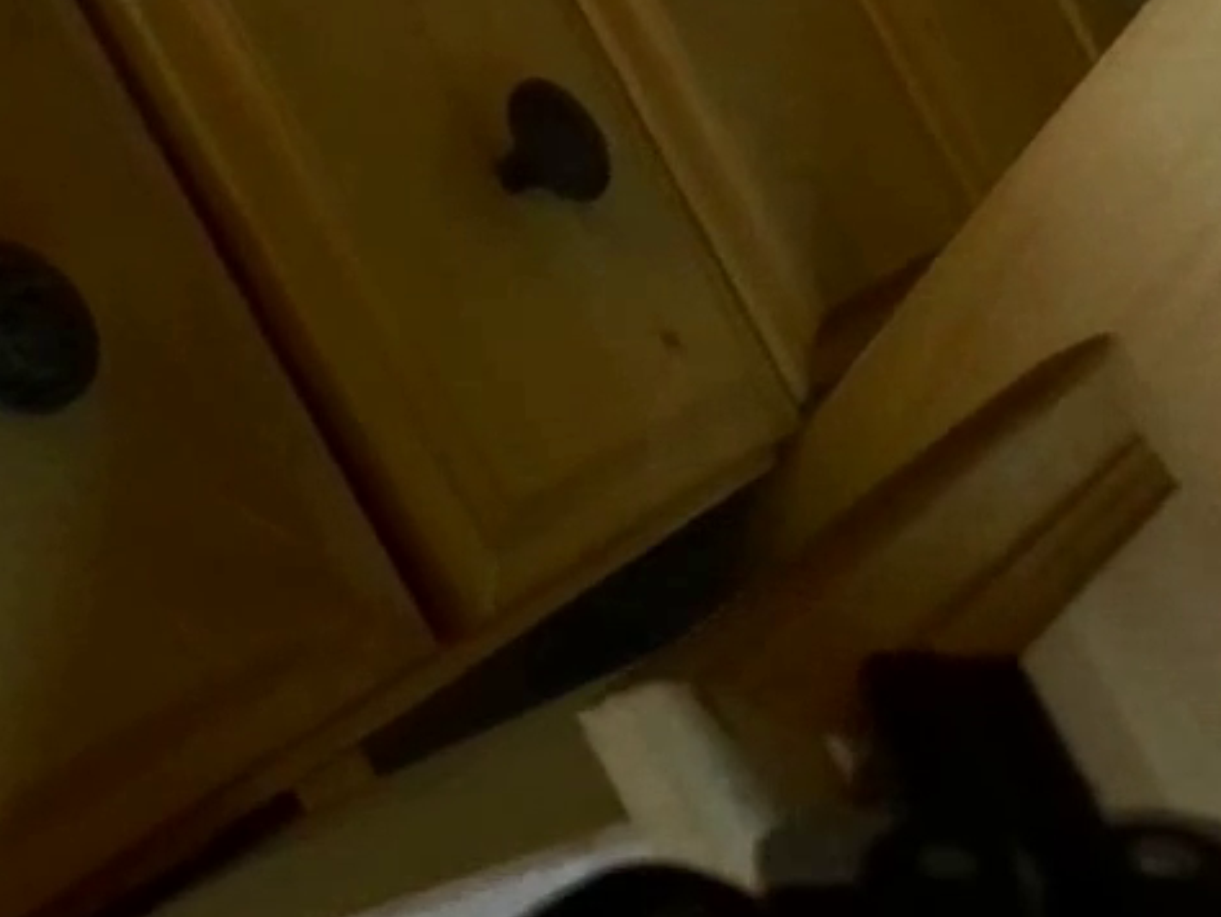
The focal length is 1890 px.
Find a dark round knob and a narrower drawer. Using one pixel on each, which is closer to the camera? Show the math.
Dark round knob: pixel (16, 336), depth: about 31.1 cm
Narrower drawer: pixel (519, 328), depth: about 42.7 cm
Comparison: 31.1 < 42.7
Closer to the camera: dark round knob
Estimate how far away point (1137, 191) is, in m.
0.450
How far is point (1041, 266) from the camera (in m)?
0.467
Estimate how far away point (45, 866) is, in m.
0.307
